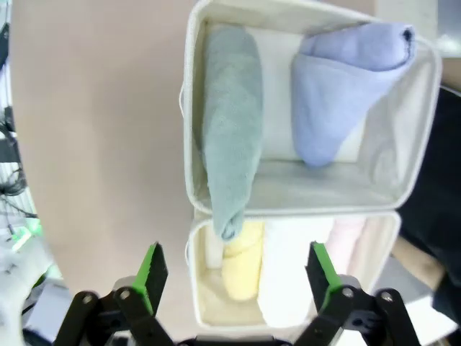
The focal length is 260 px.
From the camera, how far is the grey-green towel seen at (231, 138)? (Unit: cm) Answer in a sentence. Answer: Judging by eye, the grey-green towel seen at (231, 138) is 23.9 centimetres from the camera.
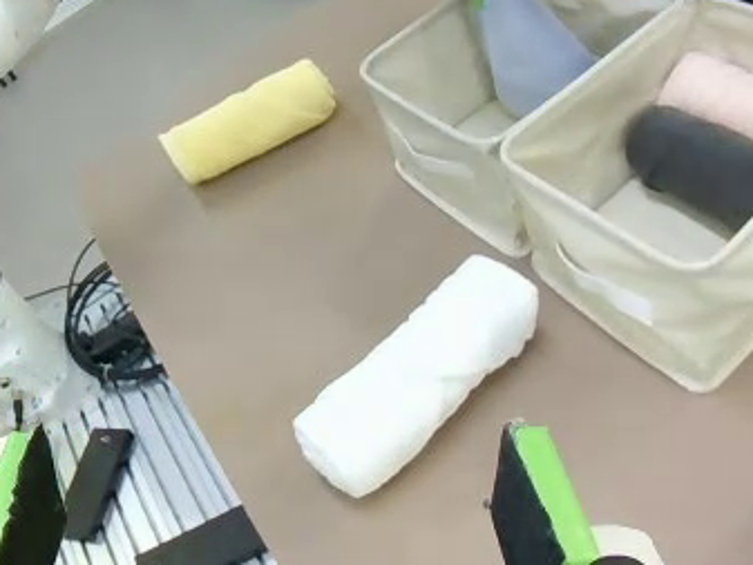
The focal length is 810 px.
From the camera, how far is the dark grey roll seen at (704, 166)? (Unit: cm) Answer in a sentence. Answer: Judging by eye, the dark grey roll seen at (704, 166) is 62.0 centimetres from the camera.
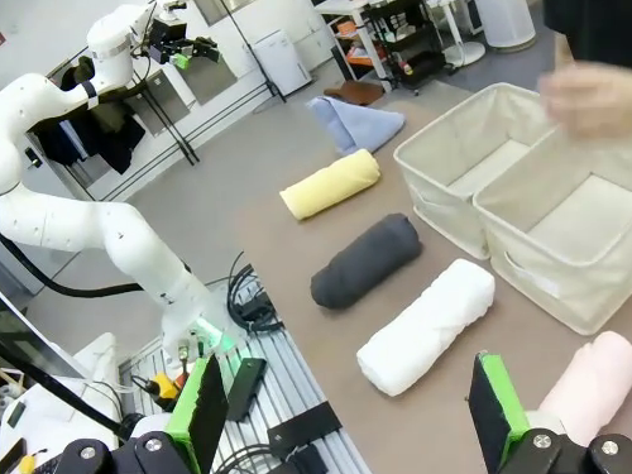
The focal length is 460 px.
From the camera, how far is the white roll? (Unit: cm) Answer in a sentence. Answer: Judging by eye, the white roll is 60.8 centimetres from the camera.
